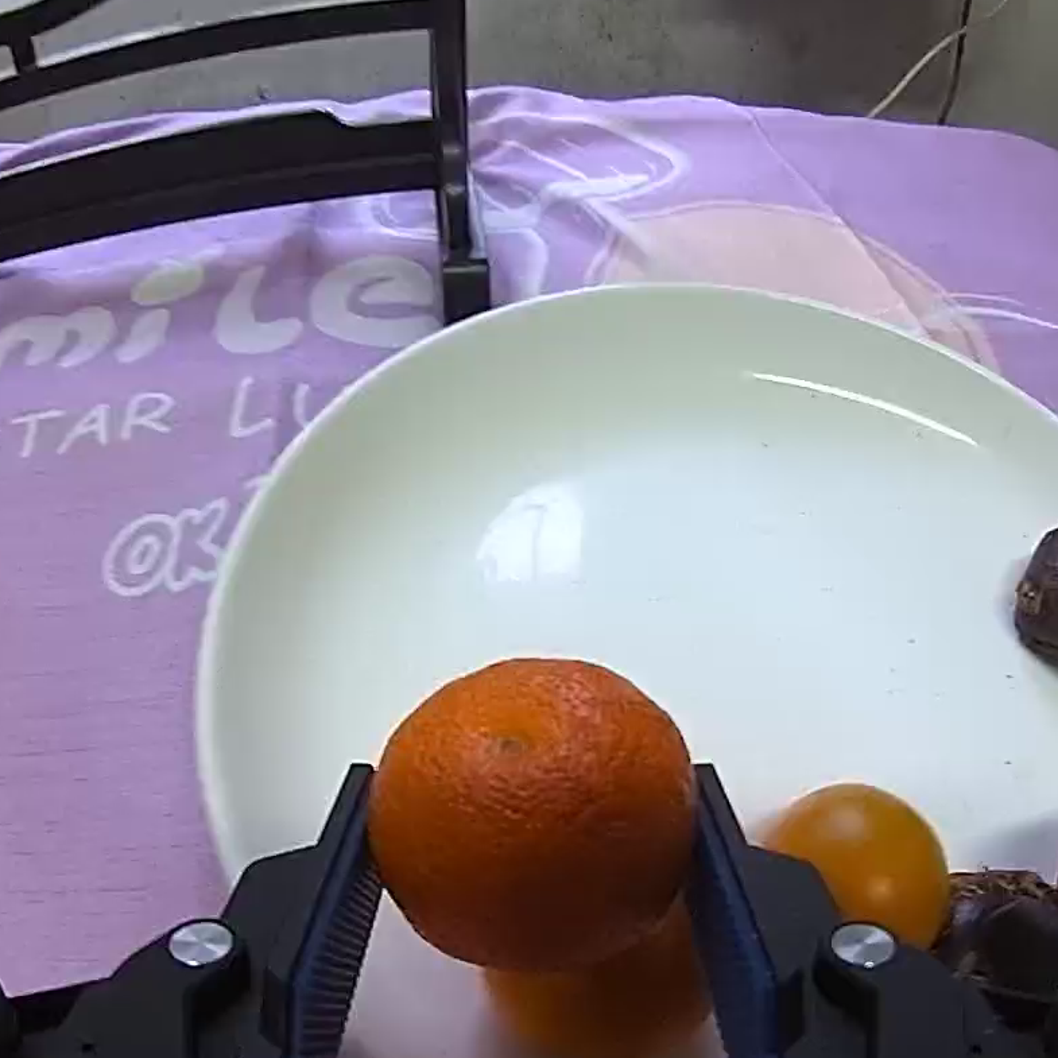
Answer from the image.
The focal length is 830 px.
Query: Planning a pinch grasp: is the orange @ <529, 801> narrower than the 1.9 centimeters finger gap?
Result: No
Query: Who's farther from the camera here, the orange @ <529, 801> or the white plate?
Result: The white plate
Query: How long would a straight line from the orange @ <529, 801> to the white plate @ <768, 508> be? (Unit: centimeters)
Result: 15.3 centimeters
